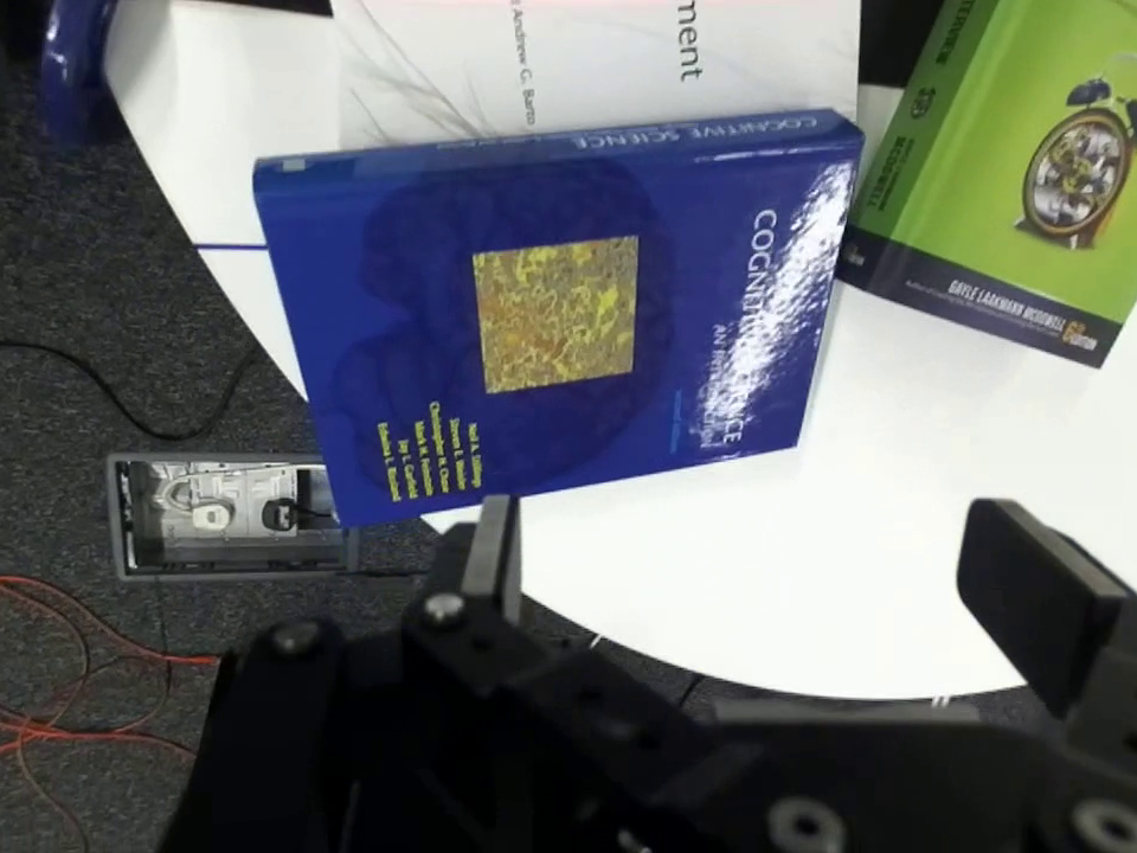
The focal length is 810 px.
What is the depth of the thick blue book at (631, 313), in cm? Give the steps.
Actual size ≈ 25.4 cm
Edge pixels: (295, 343), (829, 296)
Size in the image = √((829 - 295)² + (343 - 296)²) = 536 px
Depth = focal length × actual size / size in the image = 810 × 25.4 / 536 = 38.4 cm
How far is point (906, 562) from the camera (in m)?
0.57
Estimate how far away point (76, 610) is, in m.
1.19
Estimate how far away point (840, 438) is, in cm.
51.3
